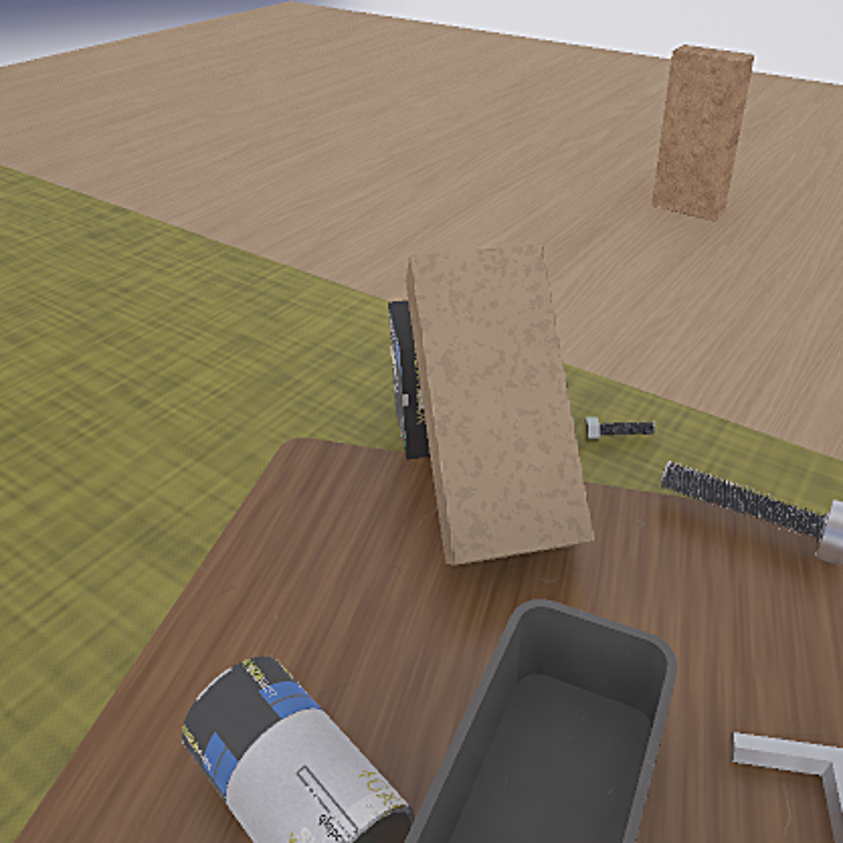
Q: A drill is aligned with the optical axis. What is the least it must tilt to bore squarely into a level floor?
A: 51 deg
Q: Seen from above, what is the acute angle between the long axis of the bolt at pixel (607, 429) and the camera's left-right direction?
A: 1 deg
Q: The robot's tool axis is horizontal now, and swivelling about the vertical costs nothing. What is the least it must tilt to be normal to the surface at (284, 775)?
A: 73 deg
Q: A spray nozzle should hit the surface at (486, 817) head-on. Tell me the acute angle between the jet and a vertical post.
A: 0 deg
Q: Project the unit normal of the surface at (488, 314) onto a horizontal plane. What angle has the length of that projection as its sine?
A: 43 deg
